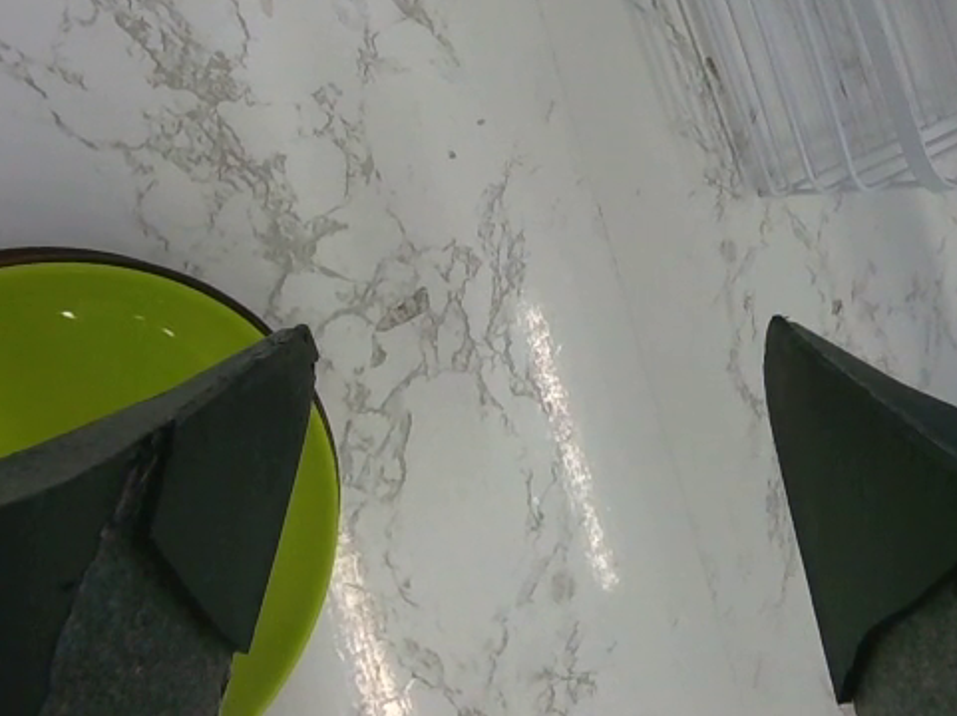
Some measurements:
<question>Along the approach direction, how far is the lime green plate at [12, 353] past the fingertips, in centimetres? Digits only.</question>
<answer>3.6</answer>
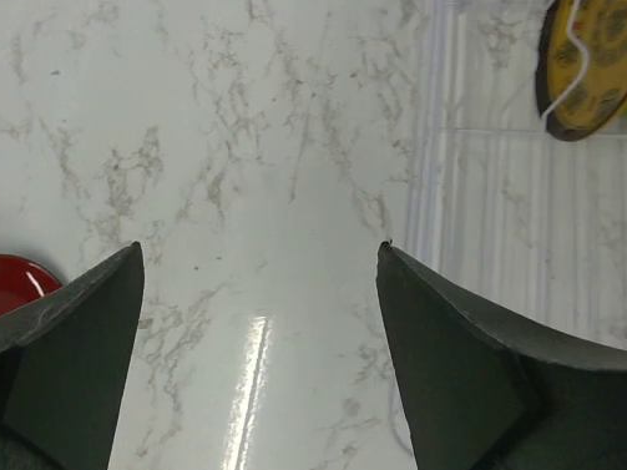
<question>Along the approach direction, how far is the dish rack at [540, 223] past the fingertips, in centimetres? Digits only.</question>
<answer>13.1</answer>
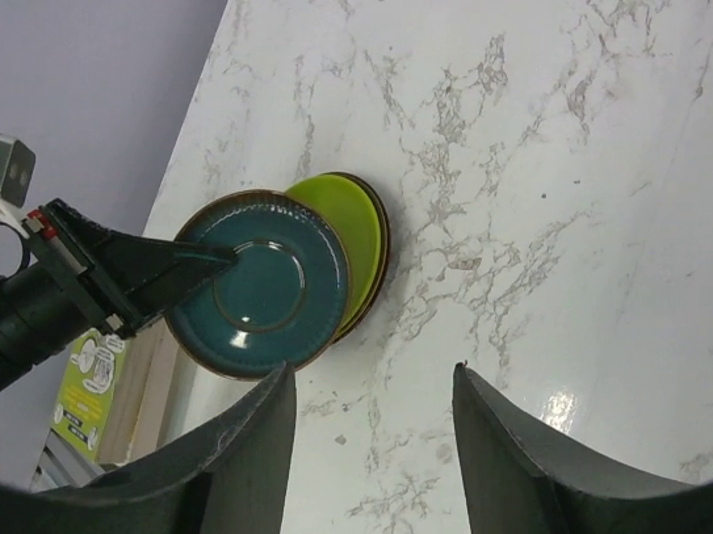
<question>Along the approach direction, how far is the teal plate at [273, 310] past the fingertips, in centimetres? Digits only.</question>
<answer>16.7</answer>
